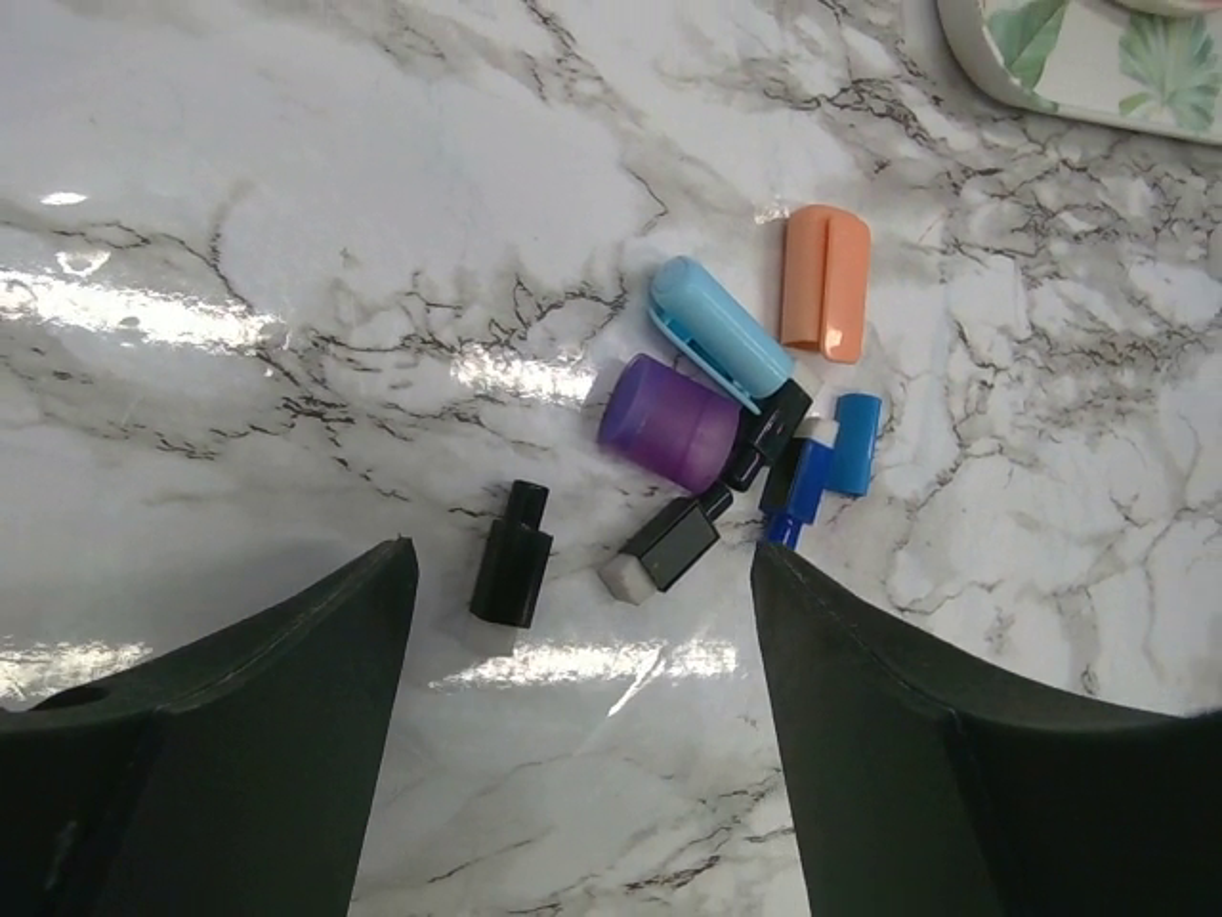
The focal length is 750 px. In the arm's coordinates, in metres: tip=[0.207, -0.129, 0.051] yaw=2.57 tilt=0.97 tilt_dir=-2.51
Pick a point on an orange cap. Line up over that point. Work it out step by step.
Orange cap: at (825, 237)
Where the gripper would land: (535, 549)
Offset right in the picture ~ 0.084 m
Offset up in the picture ~ 0.082 m
Picture right, in the arm's axes = (cos(yaw), sin(yaw)) = (cos(2.57), sin(2.57)) = (-0.841, 0.541)
Picture up, in the arm's axes = (-sin(yaw), cos(yaw)) = (-0.541, -0.841)
Move = offset right * picture right + offset up * picture up = 0.084 * (-0.841, 0.541) + 0.082 * (-0.541, -0.841) = (-0.115, -0.024) m
Goal = tip + move = (0.207, -0.129) + (-0.115, -0.024) = (0.092, -0.153) m
Distance to move = sqrt((-0.115)**2 + (-0.024)**2) = 0.117 m
Lined up to begin with (within 0.02 m)? 0.117 >= 0.02, so no
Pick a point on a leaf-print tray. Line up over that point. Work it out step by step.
Leaf-print tray: at (1100, 62)
Where the gripper would land: (535, 549)
Offset right in the picture ~ 0.227 m
Offset up in the picture ~ 0.171 m
Picture right, in the arm's axes = (cos(yaw), sin(yaw)) = (cos(2.57), sin(2.57)) = (-0.841, 0.541)
Picture up, in the arm's axes = (-sin(yaw), cos(yaw)) = (-0.541, -0.841)
Move = offset right * picture right + offset up * picture up = 0.227 * (-0.841, 0.541) + 0.171 * (-0.541, -0.841) = (-0.283, -0.021) m
Goal = tip + move = (0.207, -0.129) + (-0.283, -0.021) = (-0.076, -0.150) m
Distance to move = sqrt((-0.283)**2 + (-0.021)**2) = 0.284 m
Lined up to begin with (within 0.02 m)? 0.284 >= 0.02, so no
